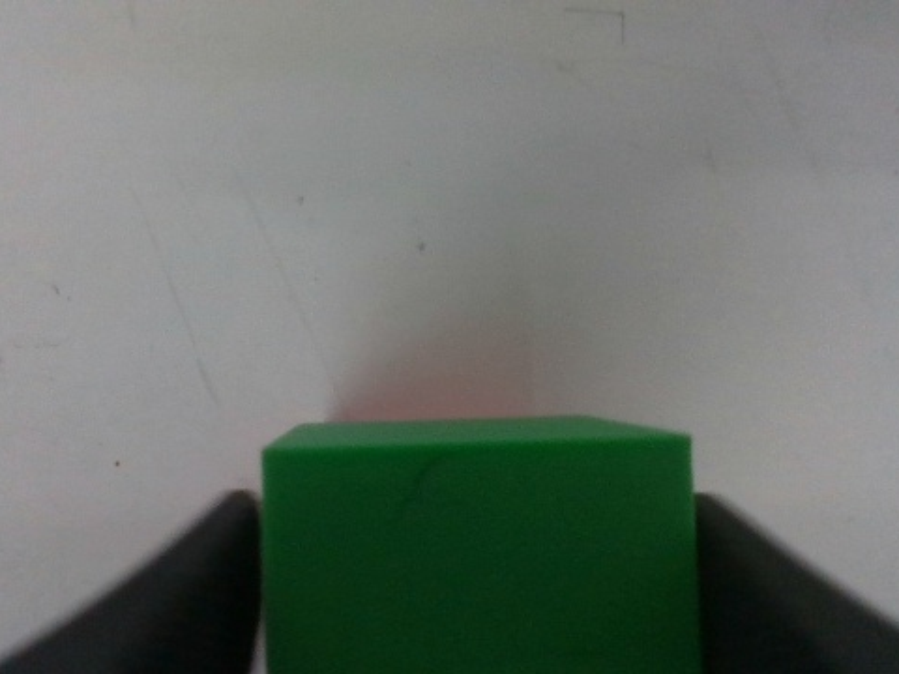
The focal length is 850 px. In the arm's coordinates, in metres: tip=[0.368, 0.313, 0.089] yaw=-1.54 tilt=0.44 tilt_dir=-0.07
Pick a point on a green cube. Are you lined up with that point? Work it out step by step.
Green cube: pixel (476, 545)
Spot straight below the gripper: (463, 560)
Offset right in the image ≈ 0.000 m
Offset up in the image ≈ 0.004 m
Image right, in the arm's axes = (cos(yaw), sin(yaw)) = (cos(-1.54), sin(-1.54)) = (0.031, -1.000)
Image up, in the arm's axes = (-sin(yaw), cos(yaw)) = (1.000, 0.031)
Move = offset right * image right + offset up * image up = 0.000 * (0.031, -1.000) + 0.004 * (1.000, 0.031) = (0.004, 0.000) m
New position = tip + move = (0.368, 0.313) + (0.004, 0.000) = (0.372, 0.313) m
Distance to move = sqrt(0.004^2 + 0.000^2) = 0.004 m
Lined up (within 0.02 m)? 0.004 < 0.02, so yes
